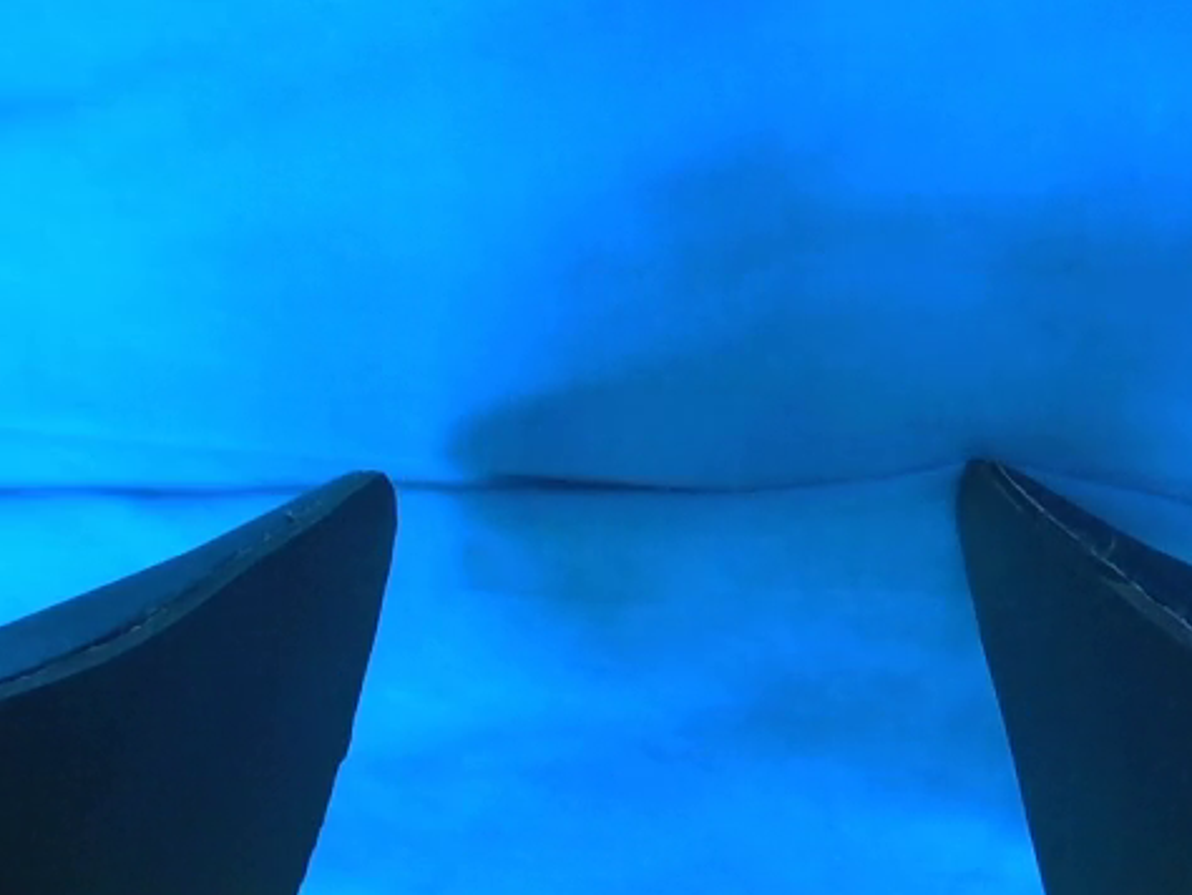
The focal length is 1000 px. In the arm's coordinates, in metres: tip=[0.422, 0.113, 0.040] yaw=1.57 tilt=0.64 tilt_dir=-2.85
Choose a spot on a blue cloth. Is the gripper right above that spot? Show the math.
Blue cloth: at (785, 134)
Going straight down, the gripper lands at: (693, 459)
Gap right in the image ≈ 0.015 m
Gap up in the image ≈ 0.052 m
Image right, in the arm's axes = (cos(yaw), sin(yaw)) = (cos(1.57), sin(1.57)) = (0.001, 1.000)
Image up, in the arm's axes = (-sin(yaw), cos(yaw)) = (-1.000, 0.001)
Move = gap right * image right + gap up * image up = 0.015 * (0.001, 1.000) + 0.052 * (-1.000, 0.001) = (-0.052, 0.015) m
Goal = tip + move = (0.422, 0.113) + (-0.052, 0.015) = (0.370, 0.128) m
Distance to move = sqrt((-0.052)^2 + 0.015^2) = 0.054 m
Lined up (within 0.02 m)? 0.054 >= 0.02, so no
